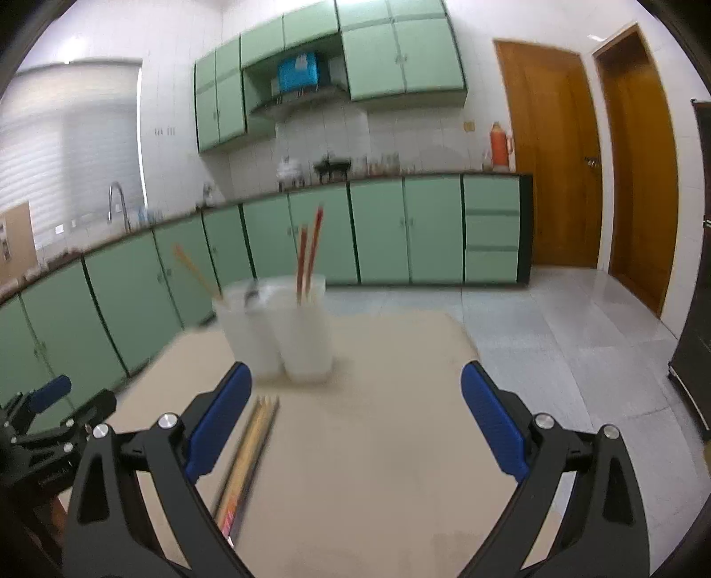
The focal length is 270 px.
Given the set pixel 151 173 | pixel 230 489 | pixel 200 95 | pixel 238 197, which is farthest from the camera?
pixel 238 197

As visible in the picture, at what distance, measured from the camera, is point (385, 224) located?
173.3 centimetres

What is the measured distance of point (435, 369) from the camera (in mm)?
343

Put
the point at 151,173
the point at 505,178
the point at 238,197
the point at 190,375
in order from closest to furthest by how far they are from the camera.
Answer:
1. the point at 190,375
2. the point at 505,178
3. the point at 151,173
4. the point at 238,197

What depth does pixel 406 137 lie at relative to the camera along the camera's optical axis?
191.5cm

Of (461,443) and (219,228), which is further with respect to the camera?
(219,228)

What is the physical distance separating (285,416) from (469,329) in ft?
3.992

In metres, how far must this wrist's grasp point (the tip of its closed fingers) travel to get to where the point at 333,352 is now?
0.291

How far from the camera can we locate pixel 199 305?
63.88 inches

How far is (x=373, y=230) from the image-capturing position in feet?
5.829

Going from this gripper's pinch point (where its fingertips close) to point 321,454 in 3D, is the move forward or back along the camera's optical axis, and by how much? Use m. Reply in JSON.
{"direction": "forward", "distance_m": 0.112}

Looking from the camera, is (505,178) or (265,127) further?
(265,127)

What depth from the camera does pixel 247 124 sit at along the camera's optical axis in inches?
71.34

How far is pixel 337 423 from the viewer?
28.0cm

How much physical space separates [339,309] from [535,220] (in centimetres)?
173.6

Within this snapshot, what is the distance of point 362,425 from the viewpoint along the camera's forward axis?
0.273 metres

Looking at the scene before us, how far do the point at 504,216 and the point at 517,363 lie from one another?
923 mm

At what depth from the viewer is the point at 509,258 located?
1558 mm

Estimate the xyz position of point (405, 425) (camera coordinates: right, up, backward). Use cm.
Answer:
(5.1, -14.3, -26.5)

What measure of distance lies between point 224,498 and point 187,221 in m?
1.779

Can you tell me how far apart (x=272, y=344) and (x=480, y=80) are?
93.41 inches

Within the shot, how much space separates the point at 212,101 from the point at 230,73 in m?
0.317

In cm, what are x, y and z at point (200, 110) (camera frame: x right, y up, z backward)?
(-147.7, 171.0, -182.9)

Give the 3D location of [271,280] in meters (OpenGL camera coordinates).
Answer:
(-0.718, 0.097, -2.206)

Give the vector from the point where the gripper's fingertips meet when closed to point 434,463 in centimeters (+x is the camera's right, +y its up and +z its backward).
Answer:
(7.2, -12.5, -8.5)

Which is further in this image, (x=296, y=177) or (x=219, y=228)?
(x=296, y=177)

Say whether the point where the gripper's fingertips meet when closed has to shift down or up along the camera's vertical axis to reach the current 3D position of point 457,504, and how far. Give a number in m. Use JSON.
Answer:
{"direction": "down", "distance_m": 0.144}
